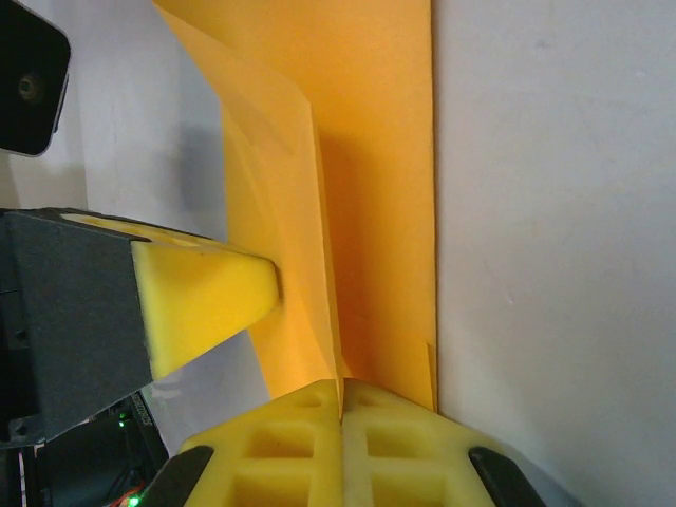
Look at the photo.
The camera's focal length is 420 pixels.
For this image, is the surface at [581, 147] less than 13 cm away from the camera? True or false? True.
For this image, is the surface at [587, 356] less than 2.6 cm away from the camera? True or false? False.
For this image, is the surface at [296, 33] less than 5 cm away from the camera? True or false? False.
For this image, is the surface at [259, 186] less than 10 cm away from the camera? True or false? False.
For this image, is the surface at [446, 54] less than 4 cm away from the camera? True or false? False.
